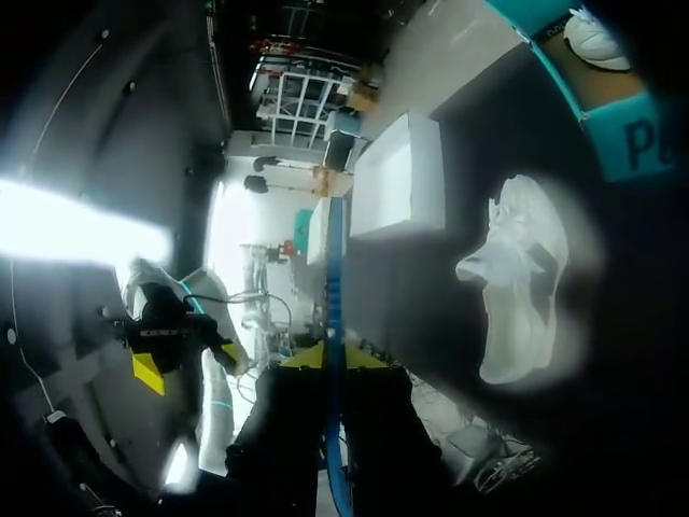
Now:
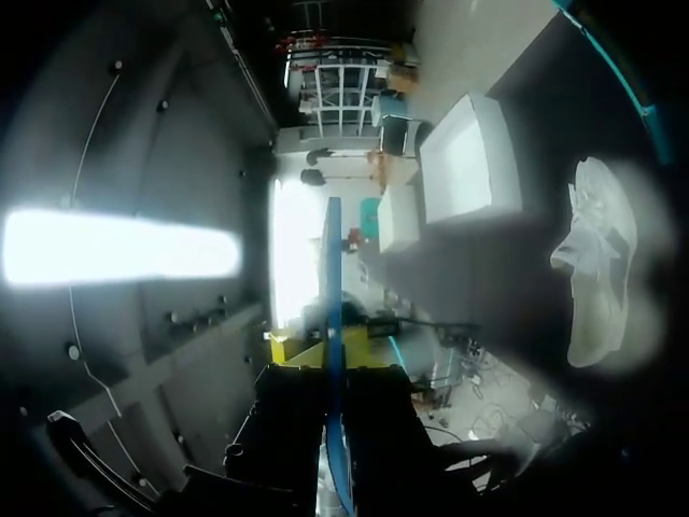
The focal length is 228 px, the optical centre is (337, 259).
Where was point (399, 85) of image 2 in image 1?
[358, 104]
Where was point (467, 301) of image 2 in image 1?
[385, 314]
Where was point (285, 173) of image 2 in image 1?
[230, 177]
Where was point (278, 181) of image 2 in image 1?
[222, 183]
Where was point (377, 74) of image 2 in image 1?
[339, 90]
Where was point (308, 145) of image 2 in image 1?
[257, 151]
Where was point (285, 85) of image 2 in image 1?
[250, 87]
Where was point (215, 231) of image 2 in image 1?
[154, 226]
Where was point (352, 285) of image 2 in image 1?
[283, 297]
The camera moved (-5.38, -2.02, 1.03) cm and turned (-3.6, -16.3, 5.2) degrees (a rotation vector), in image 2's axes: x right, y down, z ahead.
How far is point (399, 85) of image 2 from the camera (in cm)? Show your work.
In image 1: (358, 104)
Lens distortion: too large to triangulate
Depth by eye ≈ 231.6 cm
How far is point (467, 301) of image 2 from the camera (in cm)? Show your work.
In image 1: (385, 314)
Lens distortion: too large to triangulate
Depth by eye ≈ 62.6 cm
